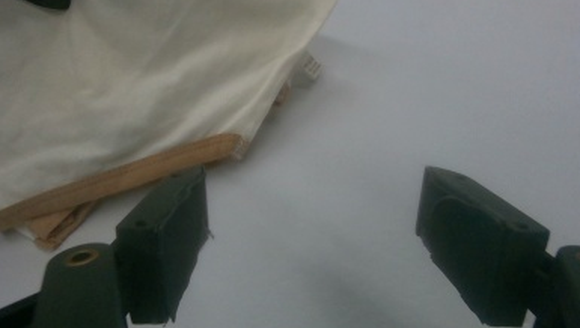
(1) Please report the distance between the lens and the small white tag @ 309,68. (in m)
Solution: About 0.219 metres.
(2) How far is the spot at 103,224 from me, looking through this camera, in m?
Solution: About 0.164 metres.
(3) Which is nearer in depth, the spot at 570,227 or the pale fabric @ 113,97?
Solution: The spot at 570,227.
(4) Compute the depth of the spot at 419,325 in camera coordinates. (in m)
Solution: About 0.125 metres.
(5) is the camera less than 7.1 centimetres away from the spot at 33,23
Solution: No.
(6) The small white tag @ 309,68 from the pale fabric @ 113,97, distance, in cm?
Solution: About 12.1 centimetres.
